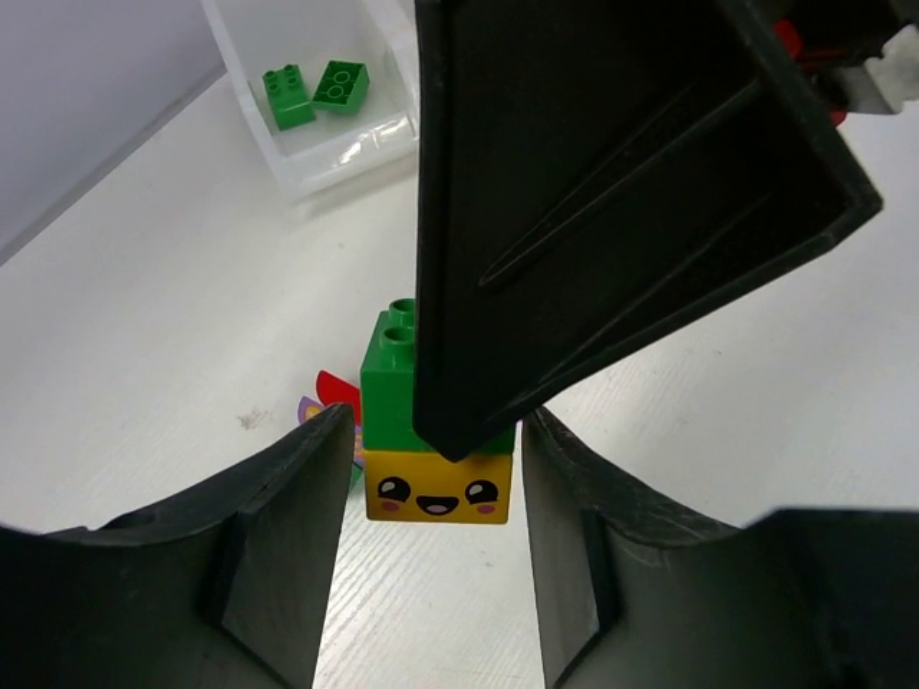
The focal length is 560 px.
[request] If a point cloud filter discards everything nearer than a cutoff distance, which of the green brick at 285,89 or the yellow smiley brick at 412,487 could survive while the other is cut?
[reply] The green brick
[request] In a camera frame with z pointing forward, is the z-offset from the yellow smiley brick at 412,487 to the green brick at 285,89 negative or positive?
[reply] Positive
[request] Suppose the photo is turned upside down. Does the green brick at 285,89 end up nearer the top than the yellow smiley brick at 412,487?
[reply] No
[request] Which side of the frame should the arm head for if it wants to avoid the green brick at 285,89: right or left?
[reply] Right
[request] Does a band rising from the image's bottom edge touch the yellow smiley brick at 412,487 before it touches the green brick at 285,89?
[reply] Yes
